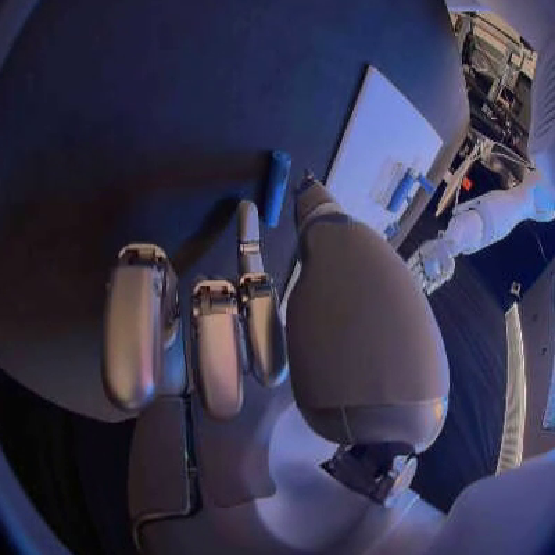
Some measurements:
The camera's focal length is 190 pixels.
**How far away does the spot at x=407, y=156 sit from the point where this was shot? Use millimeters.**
about 228 mm

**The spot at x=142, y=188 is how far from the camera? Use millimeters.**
about 88 mm

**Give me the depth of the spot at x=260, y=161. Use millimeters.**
about 122 mm

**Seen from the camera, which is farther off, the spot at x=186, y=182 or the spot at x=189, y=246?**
the spot at x=189, y=246

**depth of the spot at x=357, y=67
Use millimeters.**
about 99 mm

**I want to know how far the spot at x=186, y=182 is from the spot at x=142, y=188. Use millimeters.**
about 28 mm

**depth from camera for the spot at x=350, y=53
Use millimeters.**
about 89 mm

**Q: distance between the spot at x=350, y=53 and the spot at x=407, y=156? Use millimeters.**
about 210 mm

